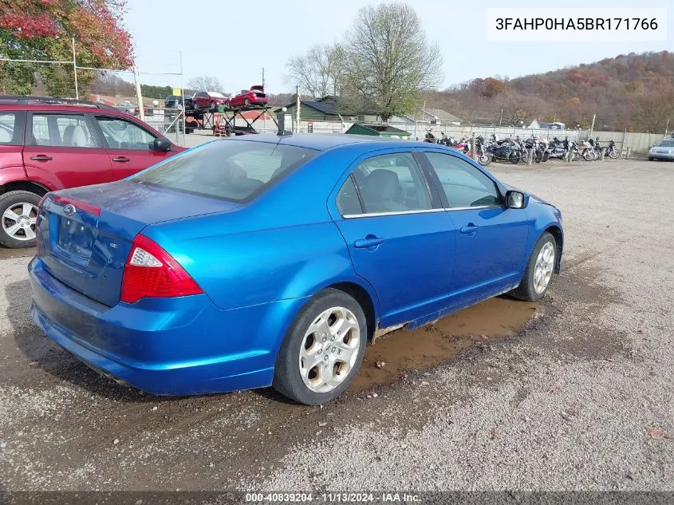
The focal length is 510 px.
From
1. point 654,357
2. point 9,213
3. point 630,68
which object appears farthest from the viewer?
point 630,68

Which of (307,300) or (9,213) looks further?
(9,213)

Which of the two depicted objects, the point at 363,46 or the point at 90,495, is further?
the point at 363,46

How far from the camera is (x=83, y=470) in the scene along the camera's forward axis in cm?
239

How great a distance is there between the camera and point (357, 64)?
1953 inches

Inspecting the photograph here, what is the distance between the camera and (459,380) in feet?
11.3

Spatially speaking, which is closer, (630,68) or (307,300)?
(307,300)

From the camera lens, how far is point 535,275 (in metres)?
4.91

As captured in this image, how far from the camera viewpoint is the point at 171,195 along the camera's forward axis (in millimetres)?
2967

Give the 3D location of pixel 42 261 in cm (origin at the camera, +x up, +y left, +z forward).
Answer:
(-5, 176, 307)

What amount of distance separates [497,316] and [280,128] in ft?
8.30

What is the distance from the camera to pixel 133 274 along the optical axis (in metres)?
2.39

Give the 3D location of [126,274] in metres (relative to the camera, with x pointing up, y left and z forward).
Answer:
(-0.10, 0.99, 2.41)

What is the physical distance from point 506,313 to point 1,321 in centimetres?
424

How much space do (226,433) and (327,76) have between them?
7745 cm

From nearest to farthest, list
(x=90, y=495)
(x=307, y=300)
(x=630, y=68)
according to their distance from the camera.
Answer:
(x=90, y=495)
(x=307, y=300)
(x=630, y=68)

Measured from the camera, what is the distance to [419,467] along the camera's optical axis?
8.32 feet

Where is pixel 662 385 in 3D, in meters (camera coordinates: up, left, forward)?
(-0.90, -2.20, 3.47)

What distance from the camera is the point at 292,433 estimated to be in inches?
109

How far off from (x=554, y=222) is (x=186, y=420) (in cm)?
381

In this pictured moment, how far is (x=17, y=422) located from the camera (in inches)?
108

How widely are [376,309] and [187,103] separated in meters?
26.3

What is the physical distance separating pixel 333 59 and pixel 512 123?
2364cm
